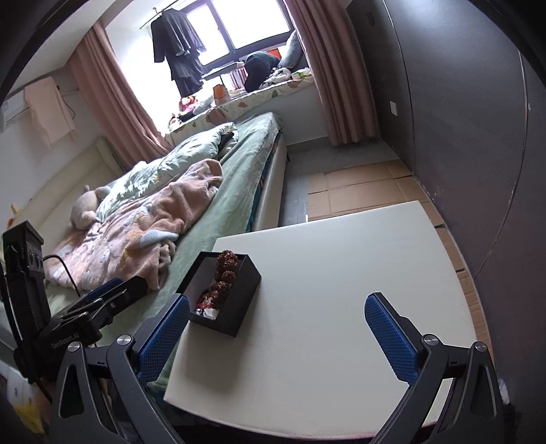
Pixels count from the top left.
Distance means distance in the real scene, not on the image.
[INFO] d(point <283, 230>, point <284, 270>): 9.8cm.
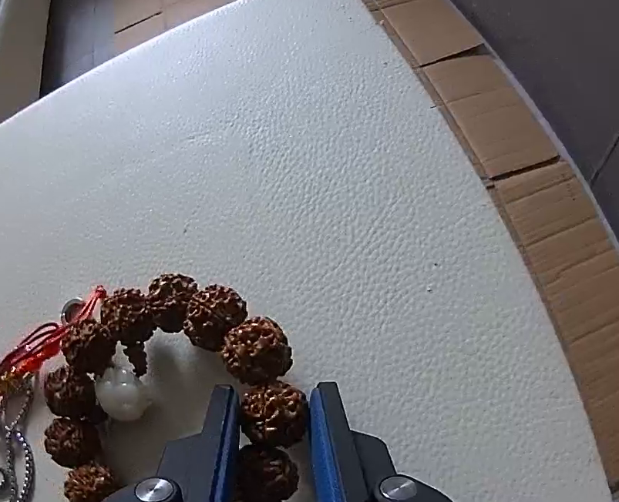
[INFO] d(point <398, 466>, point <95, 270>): 13.1cm.
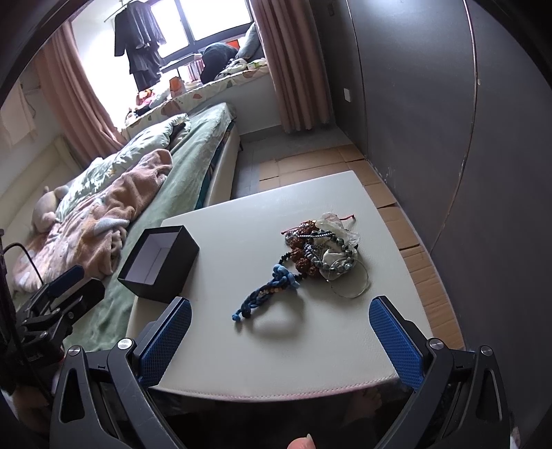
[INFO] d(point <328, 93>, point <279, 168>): 80.9cm.
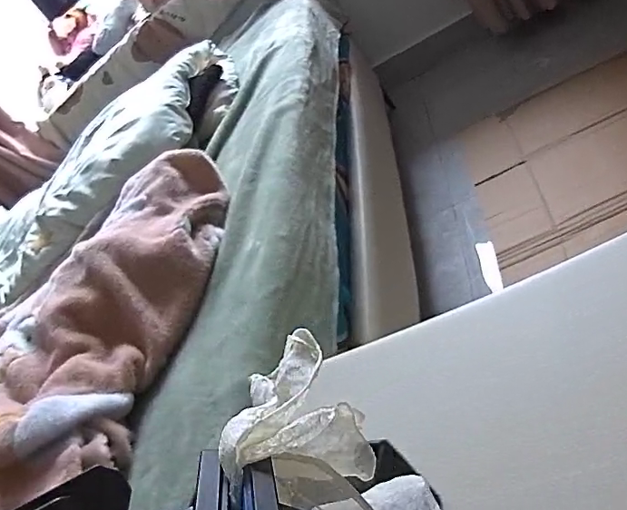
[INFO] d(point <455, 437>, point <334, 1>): 153.8cm.
